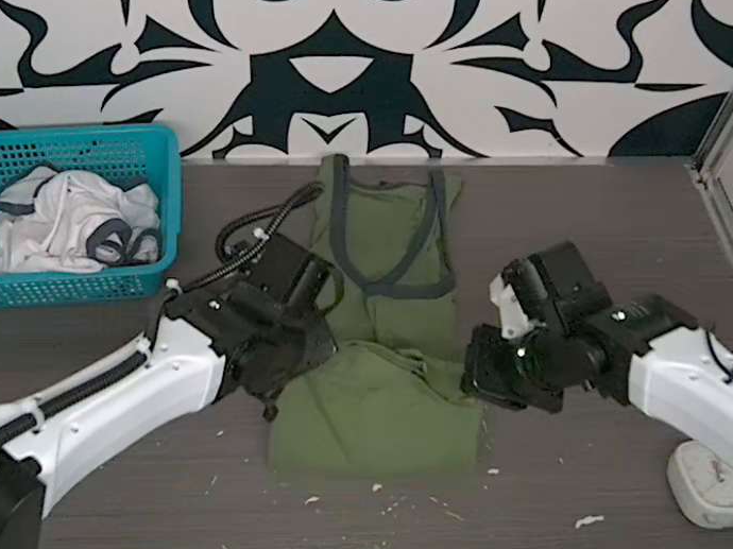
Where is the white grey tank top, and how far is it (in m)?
(45, 220), 1.033 m
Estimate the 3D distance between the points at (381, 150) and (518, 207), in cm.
22.6
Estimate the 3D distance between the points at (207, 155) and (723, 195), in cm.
81.3
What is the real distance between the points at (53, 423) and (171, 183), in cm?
61.0
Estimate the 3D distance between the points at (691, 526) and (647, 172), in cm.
57.3
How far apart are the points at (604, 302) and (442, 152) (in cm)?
63.5
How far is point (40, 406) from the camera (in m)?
0.49
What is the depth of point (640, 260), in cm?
111.7
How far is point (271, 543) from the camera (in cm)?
87.2
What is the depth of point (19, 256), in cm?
99.4
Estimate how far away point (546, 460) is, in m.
0.94
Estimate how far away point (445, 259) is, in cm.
111.0
